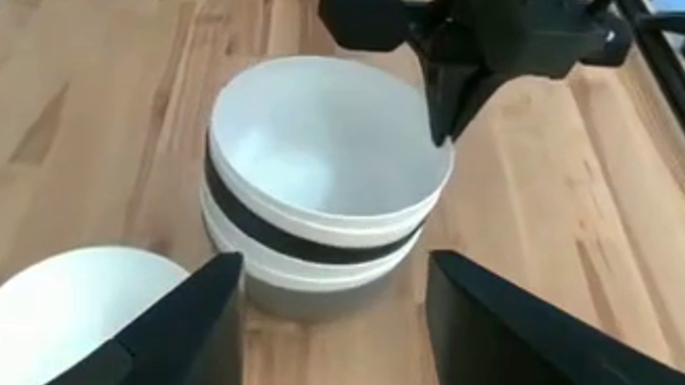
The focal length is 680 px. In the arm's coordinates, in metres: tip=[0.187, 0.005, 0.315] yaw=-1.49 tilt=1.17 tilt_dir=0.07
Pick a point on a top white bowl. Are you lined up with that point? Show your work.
Top white bowl: at (332, 163)
Spot straight below the gripper: below the picture
Gap right in the picture ≈ 0.034 m
Gap up in the picture ≈ 0.274 m
Picture right, in the arm's axes = (cos(yaw), sin(yaw)) = (cos(-1.49), sin(-1.49)) = (0.081, -0.997)
Picture up, in the arm's axes = (-sin(yaw), cos(yaw)) = (0.997, 0.081)
Move = gap right × picture right + gap up × picture up = 0.034 × (0.081, -0.997) + 0.274 × (0.997, 0.081) = (0.276, -0.012) m
Goal = tip + move = (0.187, 0.005) + (0.276, -0.012) = (0.463, -0.007) m
Length of the move = √(0.276² + (-0.012)²) = 0.276 m
Lined up (within 0.02 m)? 0.276 ≥ 0.02, so no
